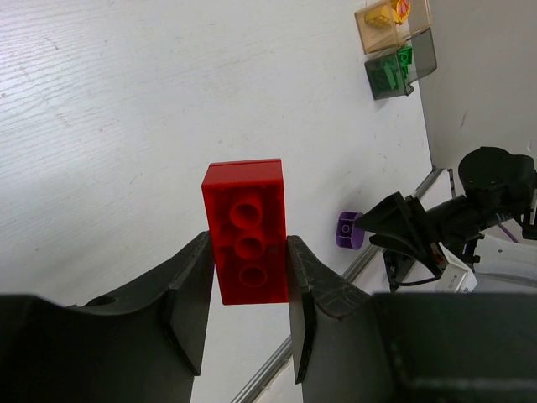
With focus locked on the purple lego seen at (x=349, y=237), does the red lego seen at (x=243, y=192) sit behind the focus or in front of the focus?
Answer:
in front of the focus
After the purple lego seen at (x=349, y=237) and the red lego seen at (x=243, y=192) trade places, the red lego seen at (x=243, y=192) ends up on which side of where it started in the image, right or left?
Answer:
right
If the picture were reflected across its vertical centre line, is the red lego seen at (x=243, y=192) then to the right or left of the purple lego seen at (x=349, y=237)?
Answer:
right
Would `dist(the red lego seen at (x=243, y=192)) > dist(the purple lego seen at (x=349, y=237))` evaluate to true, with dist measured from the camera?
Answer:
no
